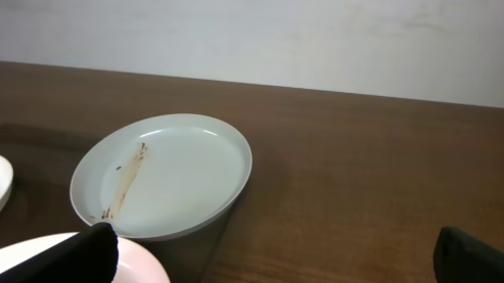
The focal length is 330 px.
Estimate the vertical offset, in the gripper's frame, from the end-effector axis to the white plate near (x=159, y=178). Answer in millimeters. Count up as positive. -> -142
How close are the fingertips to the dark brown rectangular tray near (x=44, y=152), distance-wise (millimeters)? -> 444
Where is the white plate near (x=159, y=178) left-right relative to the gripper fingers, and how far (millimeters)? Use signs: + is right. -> -130
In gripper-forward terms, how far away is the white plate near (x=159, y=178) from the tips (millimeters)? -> 238
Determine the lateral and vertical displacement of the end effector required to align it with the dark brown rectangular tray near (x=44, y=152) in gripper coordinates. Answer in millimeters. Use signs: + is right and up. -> [-299, -143]
